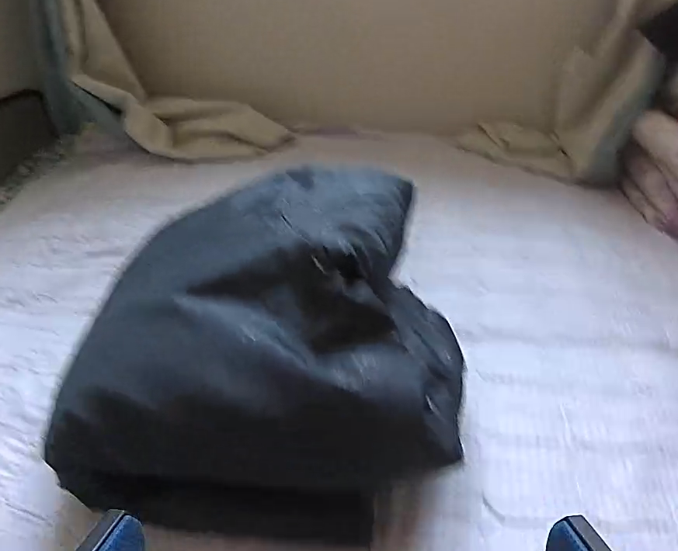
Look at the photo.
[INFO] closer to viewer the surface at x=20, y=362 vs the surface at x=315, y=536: The surface at x=315, y=536
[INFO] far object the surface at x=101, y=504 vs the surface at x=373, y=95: The surface at x=373, y=95
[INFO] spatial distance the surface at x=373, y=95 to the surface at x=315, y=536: 38.3 in
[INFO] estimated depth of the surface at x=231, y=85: 42.2 in
